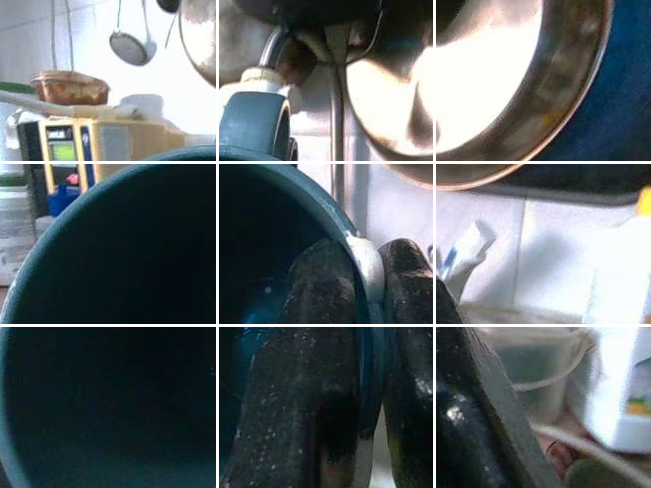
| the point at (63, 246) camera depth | 9.1 centimeters |
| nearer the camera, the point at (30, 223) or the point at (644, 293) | the point at (644, 293) |
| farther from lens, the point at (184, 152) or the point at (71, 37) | the point at (71, 37) |
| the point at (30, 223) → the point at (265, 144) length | 79.2 centimeters |
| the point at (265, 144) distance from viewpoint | 11.0 centimeters |
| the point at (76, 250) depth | 9.5 centimeters |
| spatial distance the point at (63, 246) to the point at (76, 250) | 0.4 centimeters |
